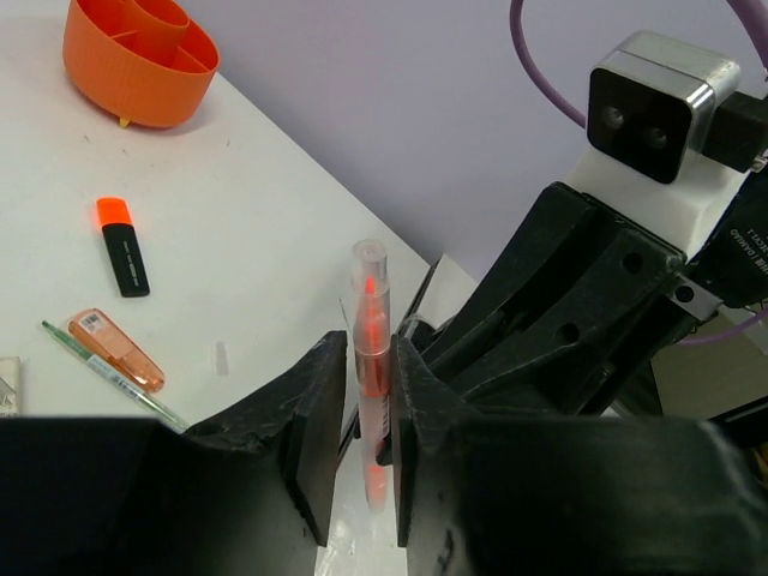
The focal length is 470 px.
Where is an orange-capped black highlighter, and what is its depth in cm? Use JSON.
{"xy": [118, 231], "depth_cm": 42.8}
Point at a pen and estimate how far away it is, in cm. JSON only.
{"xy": [97, 365], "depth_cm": 35.7}
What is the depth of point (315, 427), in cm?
10.2
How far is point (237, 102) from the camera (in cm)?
69.9
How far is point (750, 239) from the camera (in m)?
0.21
